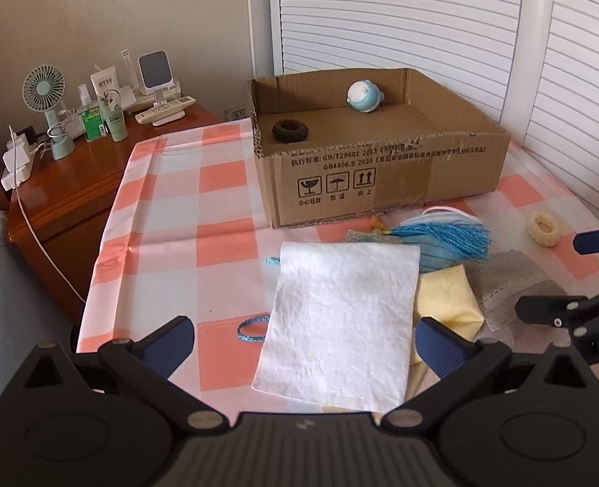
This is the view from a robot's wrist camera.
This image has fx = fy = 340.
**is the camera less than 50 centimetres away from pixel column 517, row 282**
Yes.

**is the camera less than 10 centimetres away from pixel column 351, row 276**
No.

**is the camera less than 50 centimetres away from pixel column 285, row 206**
Yes.

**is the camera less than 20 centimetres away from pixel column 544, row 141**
No.

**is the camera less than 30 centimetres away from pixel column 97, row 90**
No.

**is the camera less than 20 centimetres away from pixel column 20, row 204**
No.

